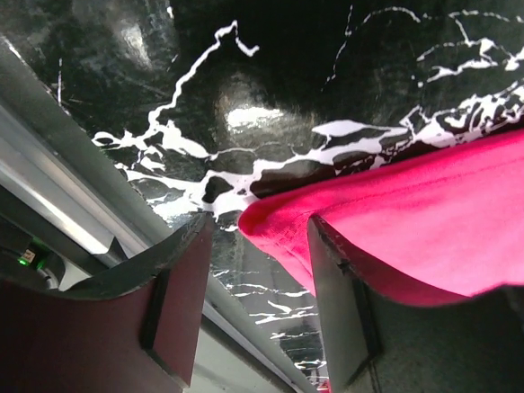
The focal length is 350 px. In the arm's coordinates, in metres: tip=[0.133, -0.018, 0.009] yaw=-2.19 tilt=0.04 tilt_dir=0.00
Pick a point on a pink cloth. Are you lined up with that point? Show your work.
Pink cloth: at (457, 217)
Where the gripper would land: (259, 225)
Offset right in the image ≈ 0.081 m
Offset up in the image ≈ 0.009 m
Image right, in the arm's axes = (cos(yaw), sin(yaw)) = (cos(-2.19), sin(-2.19)) = (-0.580, -0.814)
Image up, in the arm's axes = (-sin(yaw), cos(yaw)) = (0.814, -0.580)
Move = offset right · image right + offset up · image up = 0.081 · (-0.580, -0.814) + 0.009 · (0.814, -0.580) = (-0.040, -0.071) m
Target = tip + move = (0.133, -0.018) + (-0.040, -0.071) = (0.093, -0.089) m
Length of the move = √((-0.040)² + (-0.071)²) = 0.081 m
Lined up (within 0.02 m)? 0.081 ≥ 0.02, so no
